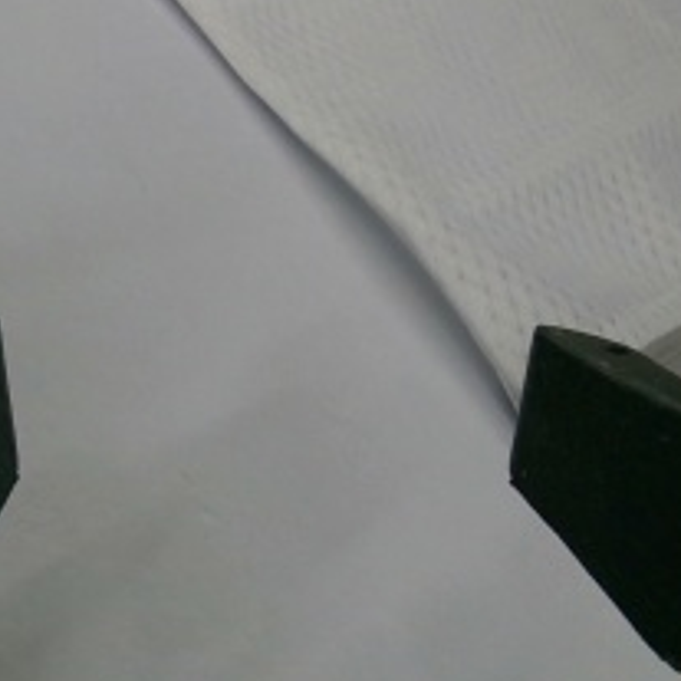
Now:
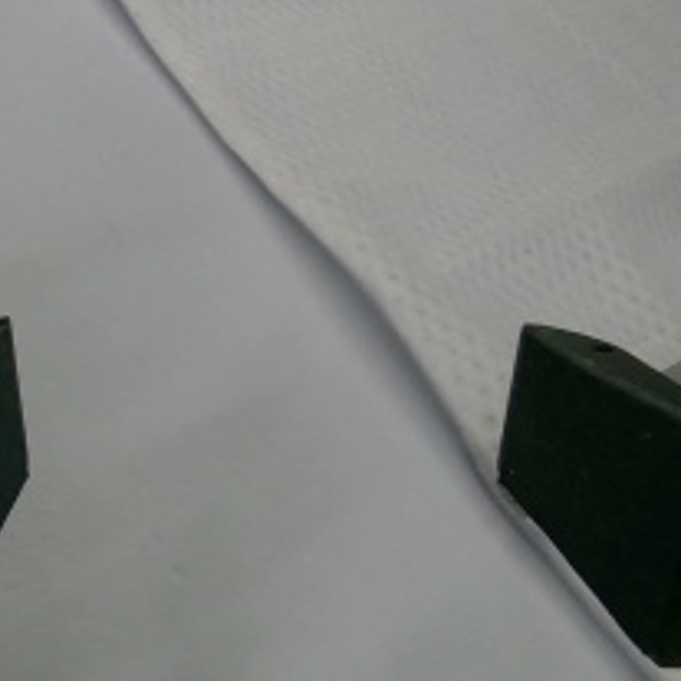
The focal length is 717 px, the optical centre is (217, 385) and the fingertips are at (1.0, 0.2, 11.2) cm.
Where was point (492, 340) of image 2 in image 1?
[526, 278]
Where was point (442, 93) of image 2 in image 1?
[467, 36]
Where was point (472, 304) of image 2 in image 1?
[504, 243]
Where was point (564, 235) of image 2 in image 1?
[595, 177]
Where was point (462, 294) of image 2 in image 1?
[493, 234]
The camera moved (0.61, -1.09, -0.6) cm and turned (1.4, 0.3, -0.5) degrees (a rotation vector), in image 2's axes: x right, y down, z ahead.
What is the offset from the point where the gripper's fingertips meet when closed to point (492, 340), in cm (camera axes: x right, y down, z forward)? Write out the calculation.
Same point in image 1: (526, 278)
Lens distortion: small
Without the rotation = (526, 278) rotated by (-1.4, -0.3, 0.5) degrees = (521, 299)
Parallax in y = 299 - 340 = -41 px
Pixels from centre = 299 - 385 = -86 px
Depth = (focal length * move down - pixels from centre * move ahead) / parallax = (717 * (-1.09) - (-86) * (-0.6)) / (-41) = (-781.53 - 51.6) / (-41) = -833.13 / (-41) = 20.3 cm
Right of the camera = (x - centre x) * depth / focal length = (492 - 217) * 20.3 / 717 = 7.8 cm
Down from the camera = (y - centre y) * depth / focal length = (340 - 385) * 20.3 / 717 = -1.3 cm
Offset = (right, down, depth) - fingertips = (7.8, -1.3, 20.3) - (1.0, 0.2, 11.2) = (6.8, -1.5, 9.1) cm
Would closing now pinch that exact spot? no
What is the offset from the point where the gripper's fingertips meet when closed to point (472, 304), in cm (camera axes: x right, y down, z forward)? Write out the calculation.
Same point in image 1: (504, 243)
Lens distortion: small
Without the rotation = (504, 243) rotated by (-1.4, -0.3, 0.5) degrees = (500, 264)
Parallax in y = 264 - 304 = -40 px
Pixels from centre = 264 - 385 = -121 px
Depth = (focal length * move down - pixels from centre * move ahead) / parallax = (717 * (-1.09) - (-121) * (-0.6)) / (-40) = (-781.53 - 72.6) / (-40) = -854.13 / (-40) = 21.4 cm
Right of the camera = (x - centre x) * depth / focal length = (472 - 217) * 21.4 / 717 = 7.6 cm
Down from the camera = (y - centre y) * depth / focal length = (304 - 385) * 21.4 / 717 = -2.4 cm
Offset = (right, down, depth) - fingertips = (7.6, -2.4, 21.4) - (1.0, 0.2, 11.2) = (6.6, -2.6, 10.2) cm
Would closing now pinch that exact spot? no
